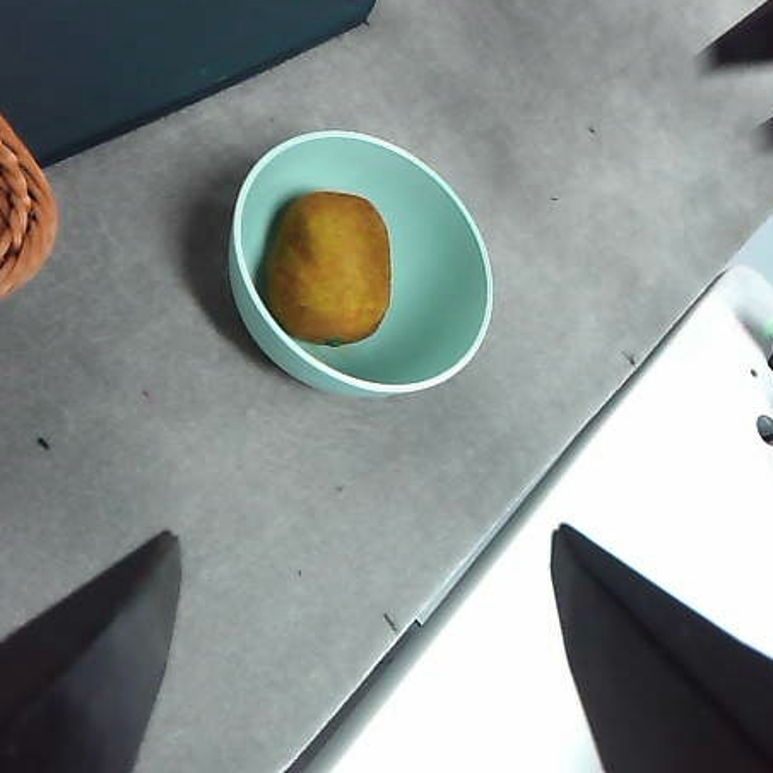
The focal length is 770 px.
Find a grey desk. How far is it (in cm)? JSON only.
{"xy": [153, 448], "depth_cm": 31.1}
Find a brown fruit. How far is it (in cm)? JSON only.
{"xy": [325, 267], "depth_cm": 32.4}
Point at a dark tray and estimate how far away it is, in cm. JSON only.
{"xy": [135, 29], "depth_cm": 37.1}
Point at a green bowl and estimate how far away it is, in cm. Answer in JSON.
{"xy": [445, 334], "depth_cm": 35.5}
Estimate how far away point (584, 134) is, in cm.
50.6
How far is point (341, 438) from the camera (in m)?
0.35
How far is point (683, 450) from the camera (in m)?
0.44
